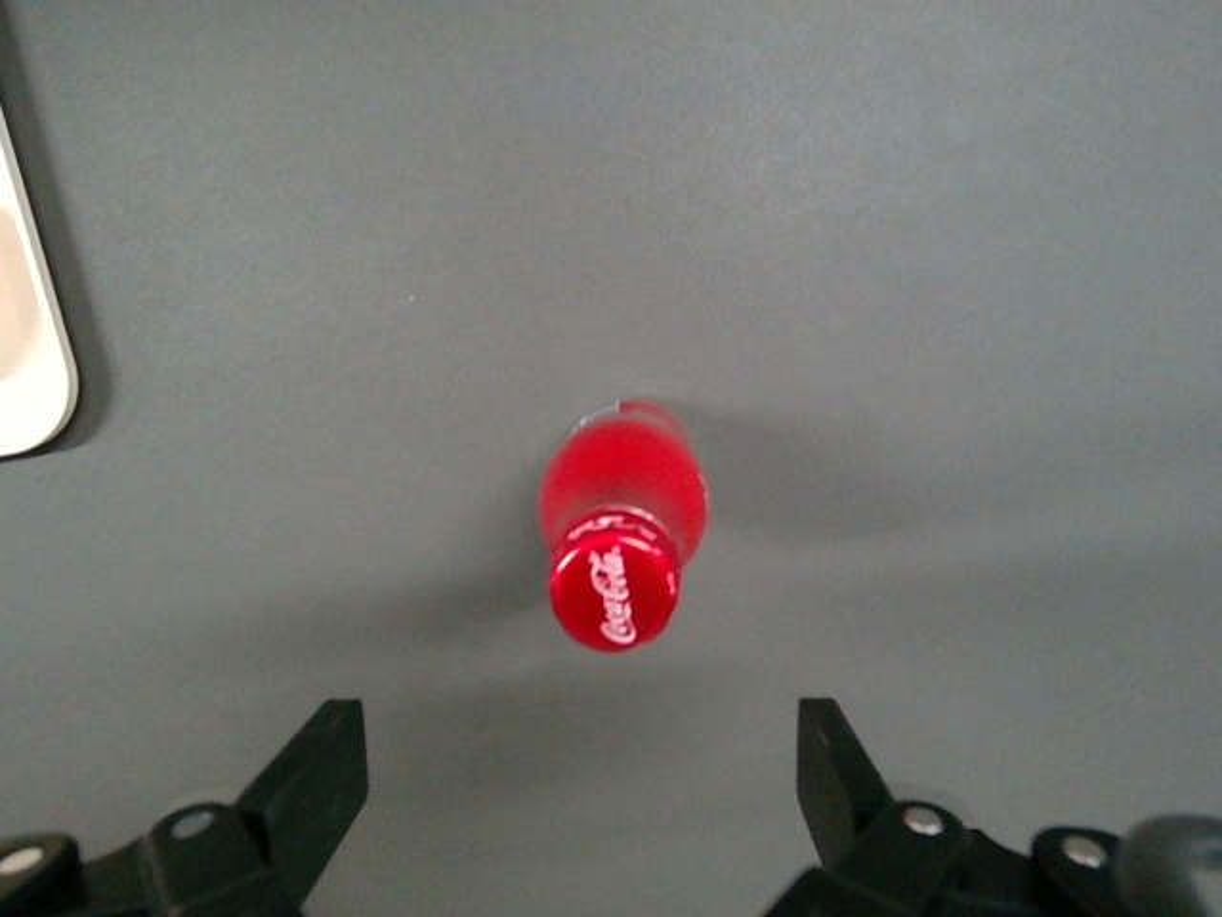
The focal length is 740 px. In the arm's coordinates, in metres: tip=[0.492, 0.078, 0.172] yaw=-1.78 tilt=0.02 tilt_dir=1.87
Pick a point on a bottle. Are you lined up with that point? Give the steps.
Bottle: at (621, 495)
Spot straight below the gripper: (605, 526)
Gap right in the picture ~ 0.010 m
Gap up in the picture ~ 0.043 m
Picture right, in the arm's axes = (cos(yaw), sin(yaw)) = (cos(-1.78), sin(-1.78)) = (-0.208, -0.978)
Picture up, in the arm's axes = (-sin(yaw), cos(yaw)) = (0.978, -0.208)
Move = gap right * picture right + gap up * picture up = 0.010 * (-0.208, -0.978) + 0.043 * (0.978, -0.208) = (0.040, -0.019) m
Goal = tip + move = (0.492, 0.078) + (0.040, -0.019) = (0.532, 0.059) m
Distance to move = sqrt(0.040**2 + (-0.019)**2) = 0.044 m
Lined up (within 0.02 m)? 0.044 >= 0.02, so no
